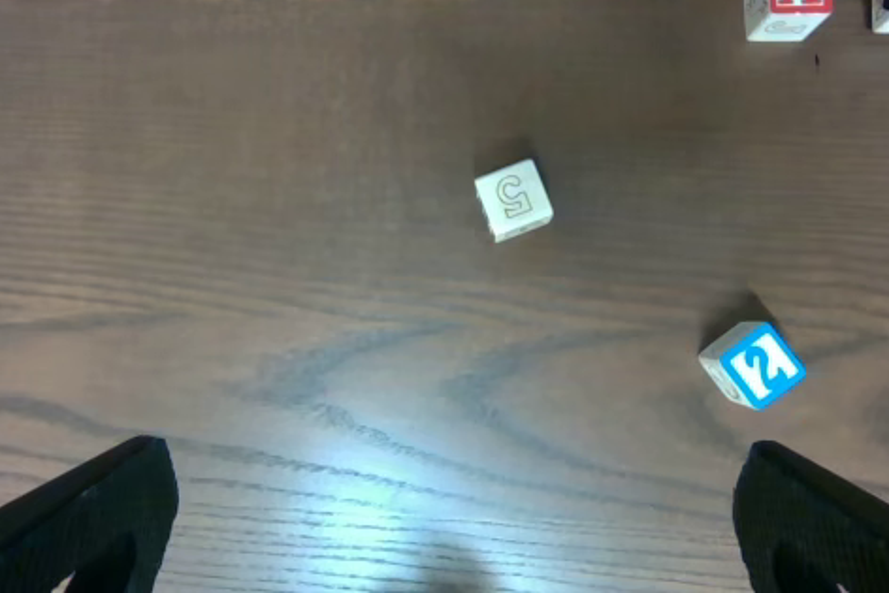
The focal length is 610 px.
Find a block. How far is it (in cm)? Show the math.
Position in the image: (752, 364)
Opposite edges: (721, 388), (785, 341)
Apparent size = √((785 - 721)² + (388 - 341)²) = 79 px
Real size ≈ 3.6 cm
Distance from the camera = focal length · real size / apparent size = 610 · 3.6 / 79 = 27.8 cm
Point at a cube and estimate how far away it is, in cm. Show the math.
Position in the image: (513, 196)
Opposite edges: (502, 170), (525, 230)
Apparent size = √((525 - 502)² + (230 - 170)²) = 64 px
Real size ≈ 3.1 cm
Distance from the camera = focal length · real size / apparent size = 610 · 3.1 / 64 = 29.5 cm
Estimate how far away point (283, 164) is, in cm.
33.5
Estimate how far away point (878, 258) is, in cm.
30.8
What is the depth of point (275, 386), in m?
0.323
